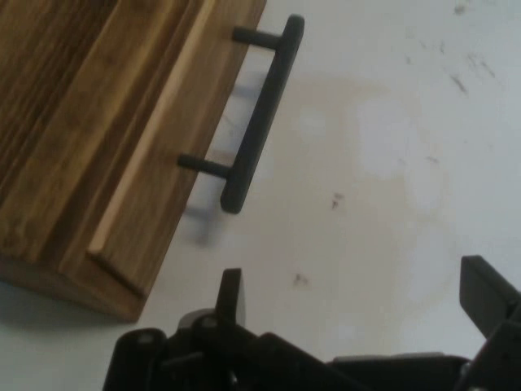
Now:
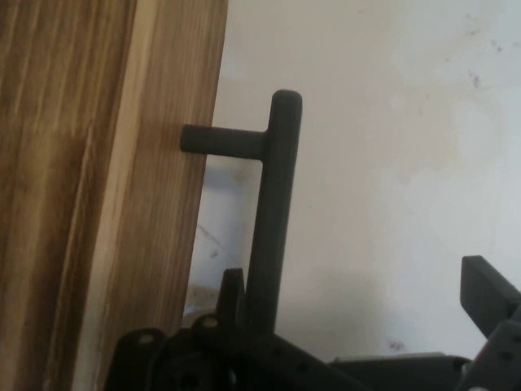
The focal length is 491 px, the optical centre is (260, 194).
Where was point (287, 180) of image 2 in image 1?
[290, 58]
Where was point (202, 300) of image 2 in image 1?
[218, 156]
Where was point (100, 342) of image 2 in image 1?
[182, 74]
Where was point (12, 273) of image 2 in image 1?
[151, 22]
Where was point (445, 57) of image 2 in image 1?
[393, 46]
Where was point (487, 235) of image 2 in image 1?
[406, 142]
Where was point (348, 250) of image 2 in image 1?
[318, 140]
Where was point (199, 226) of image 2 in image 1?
[225, 115]
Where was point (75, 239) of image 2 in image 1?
[183, 18]
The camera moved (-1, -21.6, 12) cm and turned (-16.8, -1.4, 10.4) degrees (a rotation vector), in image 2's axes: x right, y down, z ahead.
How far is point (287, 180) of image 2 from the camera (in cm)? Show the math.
Match in image 1: (290, 58)
Lens distortion: small
With the camera's turn undone = (290, 58) rotated by (16.8, 1.4, -10.4) degrees = (264, -121)
Parallax in y = -121 - 180 = -301 px
Pixels from centre = -121 - 194 = -315 px
Depth = (focal length · move down - pixels from centre · move ahead) / parallax = (491 · (-21.6) - (-315) · 12) / (-301) = (-10605.6 - (-3780)) / (-301) = -6825.6 / (-301) = 22.7 cm
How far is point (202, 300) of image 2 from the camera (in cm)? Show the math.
Match in image 1: (218, 156)
Lens distortion: small
With the camera's turn undone = (218, 156) rotated by (16.8, 1.4, -10.4) degrees = (207, 12)
Parallax in y = 12 - 300 = -288 px
Pixels from centre = 12 - 194 = -182 px
Depth = (focal length · move down - pixels from centre · move ahead) / parallax = (491 · (-21.6) - (-182) · 12) / (-288) = (-10605.6 - (-2184)) / (-288) = -8421.6 / (-288) = 29.2 cm
